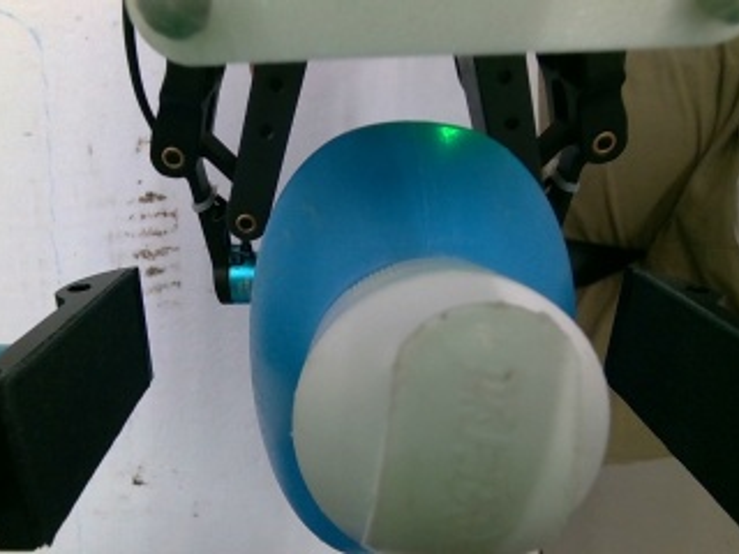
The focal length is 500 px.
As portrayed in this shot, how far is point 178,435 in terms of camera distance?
12.18 inches

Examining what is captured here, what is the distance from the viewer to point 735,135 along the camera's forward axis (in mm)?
418

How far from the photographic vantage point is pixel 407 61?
0.305 m

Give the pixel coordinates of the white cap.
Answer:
(451, 418)

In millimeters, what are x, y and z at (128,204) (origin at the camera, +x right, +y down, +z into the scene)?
(-149, -45, 298)

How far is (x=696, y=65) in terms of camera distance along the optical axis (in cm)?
42.6

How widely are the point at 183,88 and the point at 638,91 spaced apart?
445mm

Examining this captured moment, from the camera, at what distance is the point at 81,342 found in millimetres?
92

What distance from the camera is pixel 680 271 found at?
0.444 metres

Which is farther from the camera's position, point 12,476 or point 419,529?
point 12,476

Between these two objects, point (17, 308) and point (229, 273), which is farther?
point (17, 308)

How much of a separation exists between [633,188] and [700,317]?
40.4 cm

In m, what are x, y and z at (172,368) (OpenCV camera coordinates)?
(-0.124, 0.057, 0.306)

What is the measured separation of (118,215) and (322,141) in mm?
133

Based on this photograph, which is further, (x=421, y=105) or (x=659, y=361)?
(x=421, y=105)

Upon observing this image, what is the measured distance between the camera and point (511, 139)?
0.100 m

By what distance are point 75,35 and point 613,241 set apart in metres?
0.469

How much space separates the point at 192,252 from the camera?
0.303m
